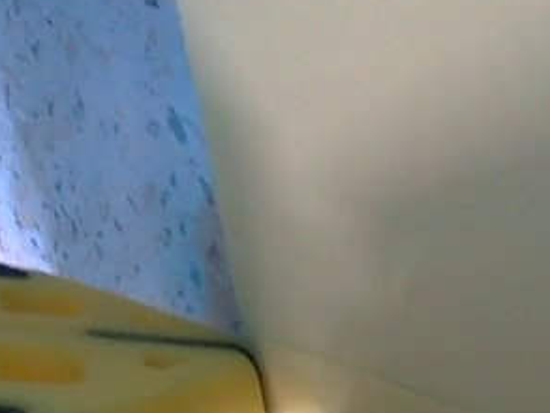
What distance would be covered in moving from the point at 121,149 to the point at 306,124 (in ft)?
0.137

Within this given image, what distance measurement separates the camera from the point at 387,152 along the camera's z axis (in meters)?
0.072

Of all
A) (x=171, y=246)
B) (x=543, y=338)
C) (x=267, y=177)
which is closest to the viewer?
(x=543, y=338)

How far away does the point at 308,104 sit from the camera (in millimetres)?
79

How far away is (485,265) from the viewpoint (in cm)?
6.6

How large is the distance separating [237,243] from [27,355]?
0.094 feet

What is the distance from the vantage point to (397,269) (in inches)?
2.96

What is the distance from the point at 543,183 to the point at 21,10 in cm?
9.6

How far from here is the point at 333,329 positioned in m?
0.085

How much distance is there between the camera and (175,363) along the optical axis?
0.089m

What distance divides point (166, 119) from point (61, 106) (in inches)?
1.20

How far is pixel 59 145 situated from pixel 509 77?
8.8cm

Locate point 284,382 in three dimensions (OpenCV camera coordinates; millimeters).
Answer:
(1, 23, 95)

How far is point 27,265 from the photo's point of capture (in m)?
0.156

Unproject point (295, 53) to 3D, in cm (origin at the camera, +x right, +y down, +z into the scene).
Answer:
(0.2, -1.6, 7.8)

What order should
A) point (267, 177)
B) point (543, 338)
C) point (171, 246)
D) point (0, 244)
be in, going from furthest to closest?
point (0, 244)
point (171, 246)
point (267, 177)
point (543, 338)

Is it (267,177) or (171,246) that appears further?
(171,246)

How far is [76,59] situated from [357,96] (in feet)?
0.190

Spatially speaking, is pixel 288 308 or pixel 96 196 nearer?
pixel 288 308

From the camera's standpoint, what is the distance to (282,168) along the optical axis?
0.278 feet

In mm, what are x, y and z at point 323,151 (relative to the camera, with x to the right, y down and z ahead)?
(5, -6, 79)

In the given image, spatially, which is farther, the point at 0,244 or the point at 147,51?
the point at 0,244

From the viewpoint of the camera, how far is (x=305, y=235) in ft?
0.278
